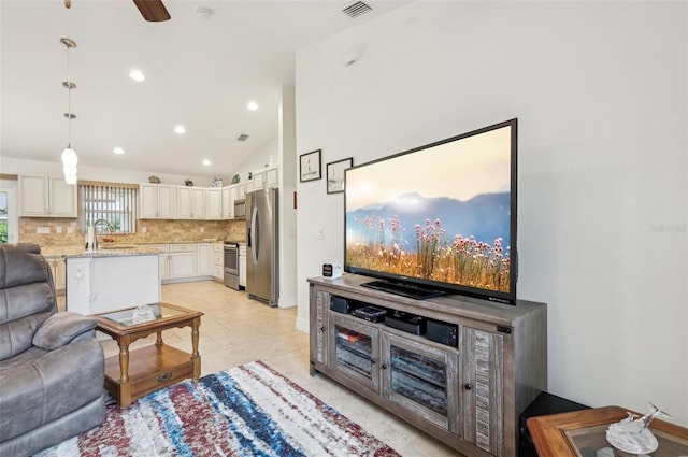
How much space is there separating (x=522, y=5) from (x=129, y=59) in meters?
4.12

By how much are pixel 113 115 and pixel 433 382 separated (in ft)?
18.9

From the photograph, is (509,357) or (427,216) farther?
(427,216)

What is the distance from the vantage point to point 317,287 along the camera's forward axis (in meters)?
2.37

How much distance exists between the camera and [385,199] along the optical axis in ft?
7.00

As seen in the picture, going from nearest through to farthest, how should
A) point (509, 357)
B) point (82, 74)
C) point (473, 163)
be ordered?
1. point (509, 357)
2. point (473, 163)
3. point (82, 74)

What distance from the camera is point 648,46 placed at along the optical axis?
1437 mm

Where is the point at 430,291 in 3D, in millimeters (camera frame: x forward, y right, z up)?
(1815, 516, -378)

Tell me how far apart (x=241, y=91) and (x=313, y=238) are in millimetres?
2676

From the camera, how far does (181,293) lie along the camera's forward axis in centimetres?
556

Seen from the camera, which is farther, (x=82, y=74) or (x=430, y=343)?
(x=82, y=74)

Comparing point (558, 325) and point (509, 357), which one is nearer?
point (509, 357)

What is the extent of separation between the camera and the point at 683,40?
1.36 metres

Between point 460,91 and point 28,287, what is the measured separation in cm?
322

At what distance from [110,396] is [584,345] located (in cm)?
297

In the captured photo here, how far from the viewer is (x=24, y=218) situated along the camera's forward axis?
5.48m

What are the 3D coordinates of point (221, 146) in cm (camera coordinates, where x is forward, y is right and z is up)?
(621, -249, 167)

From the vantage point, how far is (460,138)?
1.66m

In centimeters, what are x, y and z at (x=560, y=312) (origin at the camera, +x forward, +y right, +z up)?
(168, 119, -46)

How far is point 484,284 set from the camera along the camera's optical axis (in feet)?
5.05

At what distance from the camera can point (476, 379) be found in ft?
4.65

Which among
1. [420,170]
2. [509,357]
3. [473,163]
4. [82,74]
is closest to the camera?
[509,357]

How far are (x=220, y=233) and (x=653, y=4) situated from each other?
790 centimetres
